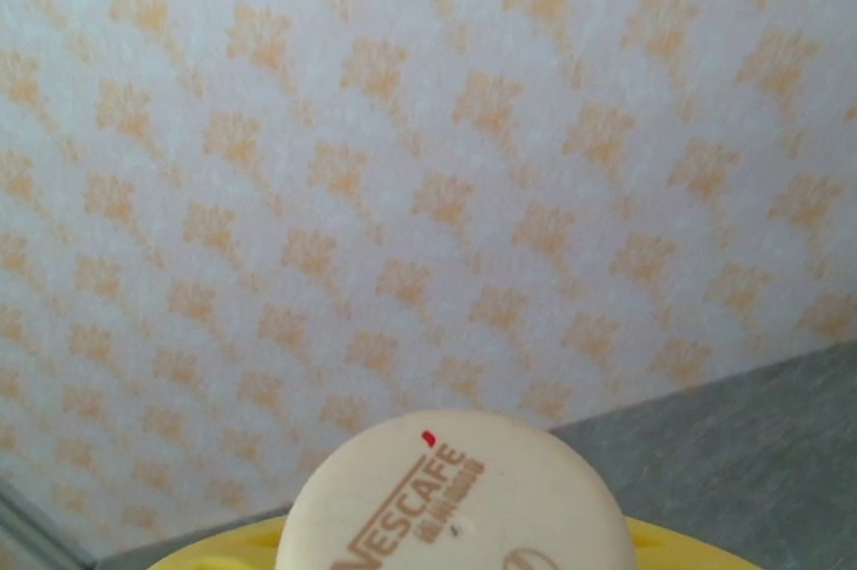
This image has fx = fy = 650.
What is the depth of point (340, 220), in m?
0.595
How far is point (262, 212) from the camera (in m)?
0.597
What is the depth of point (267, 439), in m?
0.753
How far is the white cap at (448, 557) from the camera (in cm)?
6.2
